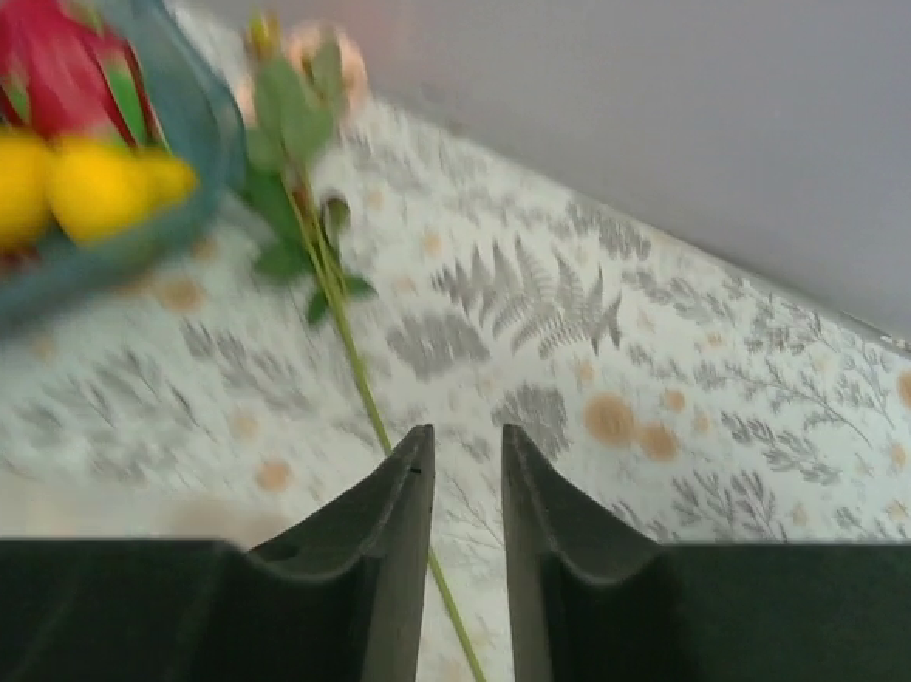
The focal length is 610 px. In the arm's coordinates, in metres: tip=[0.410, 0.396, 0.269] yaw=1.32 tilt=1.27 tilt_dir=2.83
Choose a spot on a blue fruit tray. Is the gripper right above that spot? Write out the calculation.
Blue fruit tray: at (195, 105)
Where the gripper would land: (384, 542)
Gap right in the image ≈ -0.147 m
Gap up in the image ≈ 0.269 m
Image right, in the arm's axes = (cos(yaw), sin(yaw)) = (cos(1.32), sin(1.32)) = (0.248, 0.969)
Image up, in the arm's axes = (-sin(yaw), cos(yaw)) = (-0.969, 0.248)
Move = gap right × image right + gap up × image up = -0.147 × (0.248, 0.969) + 0.269 × (-0.969, 0.248) = (-0.297, -0.076) m
Target = tip + move = (0.410, 0.396) + (-0.297, -0.076) = (0.113, 0.320) m
Length of the move = √((-0.297)² + (-0.076)²) = 0.307 m
Lined up (within 0.02 m)? 0.307 ≥ 0.02, so no
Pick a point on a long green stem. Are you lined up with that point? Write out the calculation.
Long green stem: at (328, 274)
Where the gripper would land: (384, 542)
Gap right in the image ≈ -0.052 m
Gap up in the image ≈ 0.183 m
Image right, in the arm's axes = (cos(yaw), sin(yaw)) = (cos(1.32), sin(1.32)) = (0.248, 0.969)
Image up, in the arm's axes = (-sin(yaw), cos(yaw)) = (-0.969, 0.248)
Move = gap right × image right + gap up × image up = -0.052 × (0.248, 0.969) + 0.183 × (-0.969, 0.248) = (-0.190, -0.005) m
Target = tip + move = (0.410, 0.396) + (-0.190, -0.005) = (0.220, 0.391) m
Length of the move = √((-0.190)² + (-0.005)²) = 0.190 m
Lined up (within 0.02 m)? 0.190 ≥ 0.02, so no
